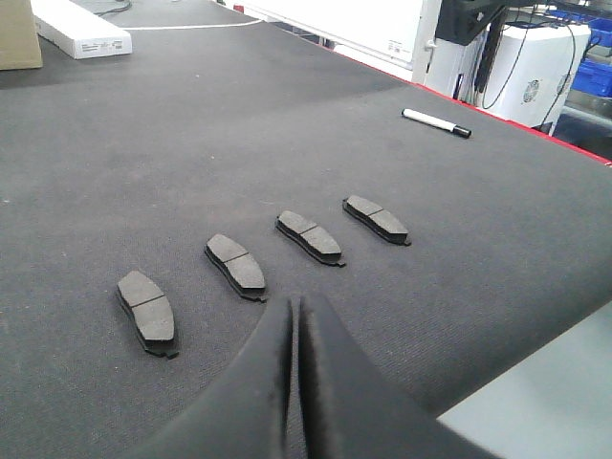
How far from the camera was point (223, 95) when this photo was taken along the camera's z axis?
975mm

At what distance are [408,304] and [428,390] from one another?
94mm

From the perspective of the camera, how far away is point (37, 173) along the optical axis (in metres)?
0.641

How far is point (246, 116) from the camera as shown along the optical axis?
0.889 metres

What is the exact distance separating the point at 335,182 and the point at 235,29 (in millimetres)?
998

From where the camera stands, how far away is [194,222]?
57.5 cm

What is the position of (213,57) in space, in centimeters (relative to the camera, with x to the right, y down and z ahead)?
(-20.7, -38.4, 120.9)

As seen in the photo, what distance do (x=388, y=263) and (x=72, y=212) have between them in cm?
37.9

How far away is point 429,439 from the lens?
0.067 metres

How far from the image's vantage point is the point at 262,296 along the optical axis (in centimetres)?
47.2

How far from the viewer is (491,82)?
1787 millimetres

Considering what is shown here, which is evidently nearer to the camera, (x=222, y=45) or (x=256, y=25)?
(x=222, y=45)

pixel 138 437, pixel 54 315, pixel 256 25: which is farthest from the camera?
pixel 256 25

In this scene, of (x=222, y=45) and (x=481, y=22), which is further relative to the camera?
(x=481, y=22)

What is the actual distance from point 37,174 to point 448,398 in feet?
1.865

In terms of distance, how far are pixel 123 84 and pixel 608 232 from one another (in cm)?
89.1

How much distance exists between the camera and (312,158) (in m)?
0.756

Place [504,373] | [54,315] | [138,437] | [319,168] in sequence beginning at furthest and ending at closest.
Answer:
[319,168] > [504,373] > [54,315] > [138,437]

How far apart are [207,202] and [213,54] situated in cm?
74.1

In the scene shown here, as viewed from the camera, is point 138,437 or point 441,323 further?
point 441,323

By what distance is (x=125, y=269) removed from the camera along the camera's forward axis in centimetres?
49.2

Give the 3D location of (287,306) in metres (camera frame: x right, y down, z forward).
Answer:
(-0.002, 0.025, 0.118)

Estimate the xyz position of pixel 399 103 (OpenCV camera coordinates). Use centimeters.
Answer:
(22.5, -22.5, 102.0)
